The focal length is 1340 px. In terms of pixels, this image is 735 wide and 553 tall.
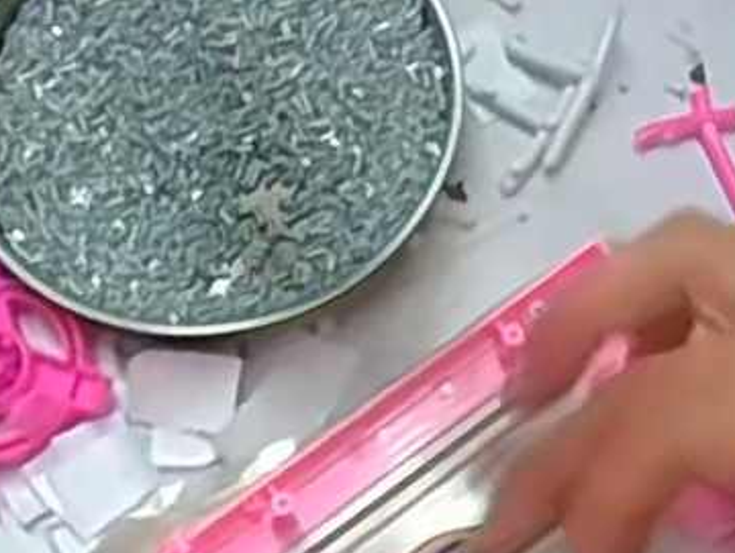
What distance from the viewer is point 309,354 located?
36.1cm

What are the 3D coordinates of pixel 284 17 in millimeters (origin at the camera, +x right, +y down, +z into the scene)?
(-23, -74, 385)

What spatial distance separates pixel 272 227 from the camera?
0.37 meters

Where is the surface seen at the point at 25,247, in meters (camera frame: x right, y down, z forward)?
(-0.093, -0.008, 0.365)

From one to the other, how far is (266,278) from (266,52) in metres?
0.07

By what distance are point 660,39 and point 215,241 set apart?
0.14 metres

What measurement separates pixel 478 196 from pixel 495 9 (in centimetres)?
6.0

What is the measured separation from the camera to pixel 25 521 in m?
0.34

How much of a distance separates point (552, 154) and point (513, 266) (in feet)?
0.12

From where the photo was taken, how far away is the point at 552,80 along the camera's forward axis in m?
0.39

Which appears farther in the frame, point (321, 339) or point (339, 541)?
point (321, 339)

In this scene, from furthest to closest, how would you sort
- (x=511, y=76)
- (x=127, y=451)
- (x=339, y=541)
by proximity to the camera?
(x=511, y=76)
(x=127, y=451)
(x=339, y=541)

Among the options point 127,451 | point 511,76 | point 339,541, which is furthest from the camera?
point 511,76

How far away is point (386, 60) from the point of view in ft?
1.24

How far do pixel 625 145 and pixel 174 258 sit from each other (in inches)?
5.19

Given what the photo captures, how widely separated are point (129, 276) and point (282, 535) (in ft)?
0.29

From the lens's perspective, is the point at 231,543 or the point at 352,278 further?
the point at 352,278

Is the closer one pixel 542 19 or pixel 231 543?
pixel 231 543

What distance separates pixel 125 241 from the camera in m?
0.37

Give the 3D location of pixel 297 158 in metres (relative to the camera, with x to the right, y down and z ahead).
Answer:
(-0.020, -0.033, 0.377)

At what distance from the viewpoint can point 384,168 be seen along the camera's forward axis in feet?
1.22

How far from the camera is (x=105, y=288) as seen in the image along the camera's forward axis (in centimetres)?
36.1

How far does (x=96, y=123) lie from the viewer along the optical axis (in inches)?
15.07
